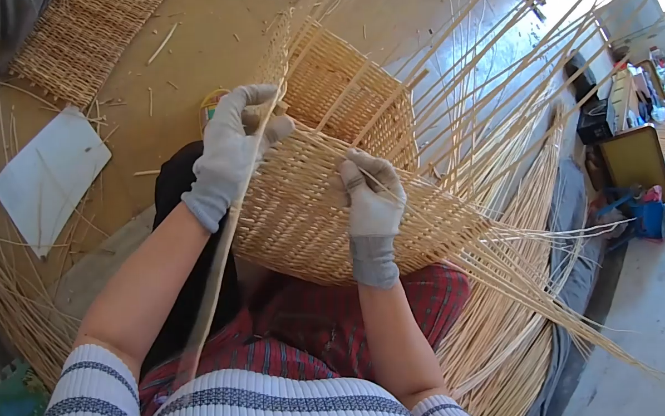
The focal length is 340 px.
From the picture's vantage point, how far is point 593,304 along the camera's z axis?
5.182ft

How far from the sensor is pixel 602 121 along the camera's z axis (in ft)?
5.359

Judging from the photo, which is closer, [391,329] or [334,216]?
[391,329]

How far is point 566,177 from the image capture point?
5.238 feet

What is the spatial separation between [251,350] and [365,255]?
0.737ft

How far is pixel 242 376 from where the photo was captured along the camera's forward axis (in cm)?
27.4

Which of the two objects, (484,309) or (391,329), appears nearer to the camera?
(391,329)

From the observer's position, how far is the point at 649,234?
150.0 centimetres

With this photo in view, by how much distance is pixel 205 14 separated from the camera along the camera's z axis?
89.9 cm

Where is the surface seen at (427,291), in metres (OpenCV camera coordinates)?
(0.168, 0.152, 0.589)

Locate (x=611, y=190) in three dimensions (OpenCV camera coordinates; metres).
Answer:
(1.975, -0.105, 1.844)

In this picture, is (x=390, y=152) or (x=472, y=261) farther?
(x=390, y=152)

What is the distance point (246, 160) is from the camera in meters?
0.369

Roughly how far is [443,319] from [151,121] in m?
0.843

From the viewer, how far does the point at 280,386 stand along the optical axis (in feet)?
0.911

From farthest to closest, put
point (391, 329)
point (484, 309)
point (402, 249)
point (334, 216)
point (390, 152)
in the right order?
point (484, 309)
point (390, 152)
point (402, 249)
point (334, 216)
point (391, 329)

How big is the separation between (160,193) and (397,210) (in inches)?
12.80

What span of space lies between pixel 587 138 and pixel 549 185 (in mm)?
888

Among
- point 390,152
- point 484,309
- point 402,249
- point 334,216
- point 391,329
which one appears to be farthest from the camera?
point 484,309

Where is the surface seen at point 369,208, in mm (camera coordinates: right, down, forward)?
(44, 1, 409)

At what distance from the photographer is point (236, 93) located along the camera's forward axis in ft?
1.243

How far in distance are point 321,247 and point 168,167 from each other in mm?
292

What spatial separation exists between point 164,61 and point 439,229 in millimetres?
853
